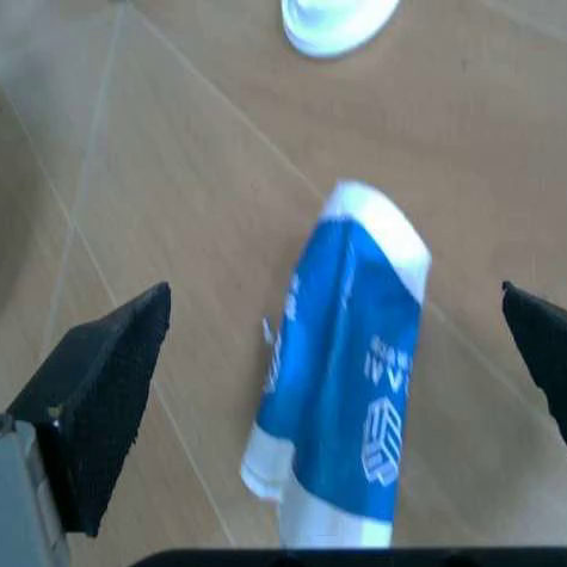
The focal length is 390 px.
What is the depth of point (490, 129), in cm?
22.8
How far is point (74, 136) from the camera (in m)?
0.383
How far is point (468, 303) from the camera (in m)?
0.205
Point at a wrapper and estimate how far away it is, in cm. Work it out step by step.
Pixel: (346, 382)
Opposite edges: (271, 358), (410, 377)
Size in the image = √((410 - 271)² + (377 - 358)²) = 140 px
True size ≈ 6.8 cm
Depth = focal length × true size / size in the image = 390 × 6.8 / 140 = 18.9 cm
